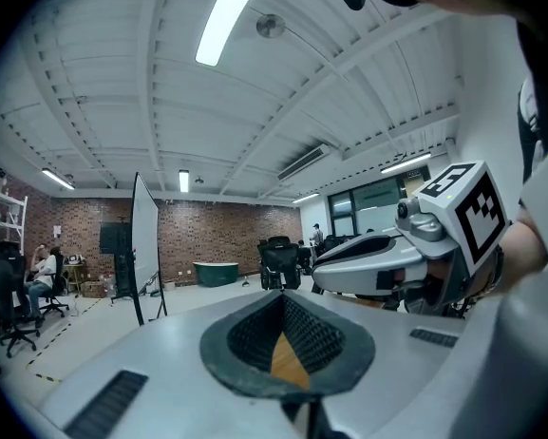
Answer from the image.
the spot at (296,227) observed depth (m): 6.31
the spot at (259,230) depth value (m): 5.24
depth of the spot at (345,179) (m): 4.69
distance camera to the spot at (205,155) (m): 2.71
